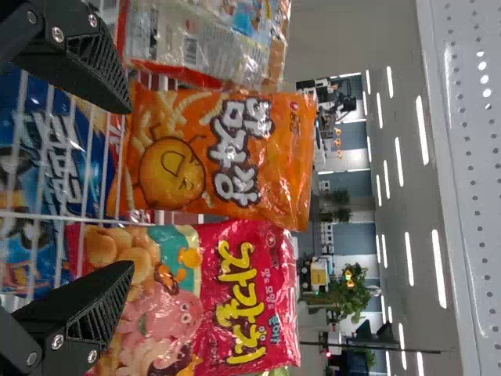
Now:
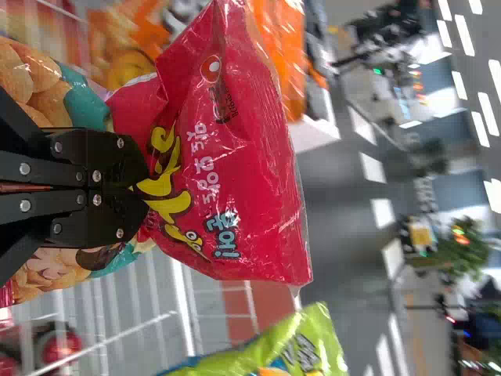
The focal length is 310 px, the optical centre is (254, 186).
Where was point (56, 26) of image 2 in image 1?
hidden
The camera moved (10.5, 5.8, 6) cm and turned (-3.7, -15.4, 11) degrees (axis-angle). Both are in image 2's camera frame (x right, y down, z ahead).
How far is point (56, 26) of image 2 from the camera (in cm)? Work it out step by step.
In image 1: hidden, so can't triangulate
Depth by eye ≈ 30.5 cm
